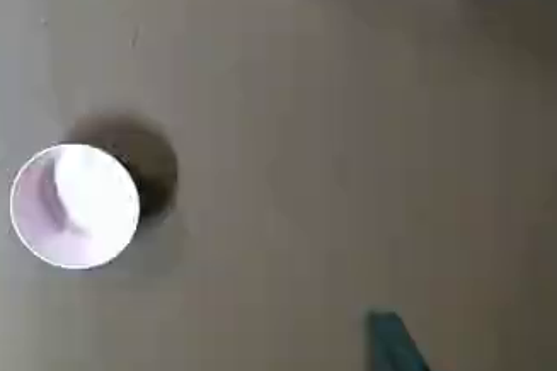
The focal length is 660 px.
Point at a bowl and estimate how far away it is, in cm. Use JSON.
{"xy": [75, 206], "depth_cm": 65.3}
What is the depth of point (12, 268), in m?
0.67
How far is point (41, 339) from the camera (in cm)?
67.7
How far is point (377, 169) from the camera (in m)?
0.65
